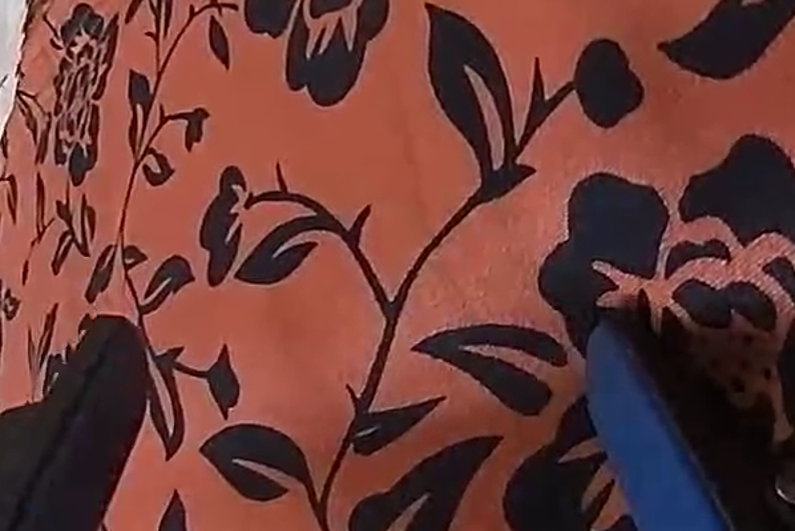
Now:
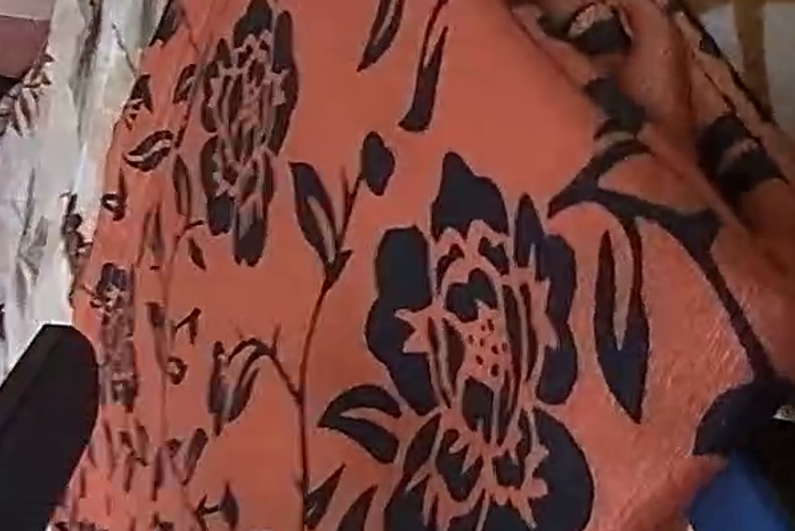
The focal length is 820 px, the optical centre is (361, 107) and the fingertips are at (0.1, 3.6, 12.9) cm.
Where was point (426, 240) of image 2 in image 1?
[668, 211]
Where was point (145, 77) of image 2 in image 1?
out of view
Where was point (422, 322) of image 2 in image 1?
[630, 288]
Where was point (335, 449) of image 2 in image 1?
[437, 378]
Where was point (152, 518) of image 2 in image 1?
[82, 318]
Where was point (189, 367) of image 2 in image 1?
[176, 174]
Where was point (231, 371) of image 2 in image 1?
[257, 219]
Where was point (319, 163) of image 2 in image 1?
[494, 33]
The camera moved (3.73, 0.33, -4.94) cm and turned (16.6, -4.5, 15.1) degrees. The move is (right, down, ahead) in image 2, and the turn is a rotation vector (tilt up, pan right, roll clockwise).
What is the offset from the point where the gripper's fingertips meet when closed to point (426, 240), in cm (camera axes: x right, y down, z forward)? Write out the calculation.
Match in image 1: (668, 211)
Lens distortion: significant, but it mostly cancels in the depth
With the camera's turn undone = (668, 211) rotated by (-16.6, 4.5, -15.1) degrees = (820, 369)
Shift in x = 820 - 426 = 394 px
Pixels from centre = 820 - 361 = 459 px
Depth = (focal length · move right - pixels from centre · move ahead) / shift = (820 · 3.73 - 459 · (-4.94)) / 394 = (3058.6 - (-2267.46)) / 394 = 5326.06 / 394 = 13.5 cm
Right of the camera = (x - centre x) · depth / focal length = (426 - 361) · 13.5 / 820 = 1.1 cm
Down from the camera = (y - centre y) · depth / focal length = (240 - 107) · 13.5 / 820 = 2.2 cm
Offset = (right, down, depth) - fingertips = (1.1, 2.2, 13.5) - (0.1, 3.6, 12.9) = (1.0, -1.4, 0.6) cm
Would closing now pinch that exact spot? maybe
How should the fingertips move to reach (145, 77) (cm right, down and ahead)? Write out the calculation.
Match in image 1: out of view, so can't triangulate
Depth by eye ≈ 32.5 cm
Right of the camera ≈ -8.8 cm
Down from the camera ≈ -1.2 cm
Offset = (right, down, depth) - fingertips = (-8.8, -1.2, 32.5) - (0.1, 3.6, 12.9) = (-8.9, -4.8, 19.6) cm
Would closing now pinch that exact spot? no
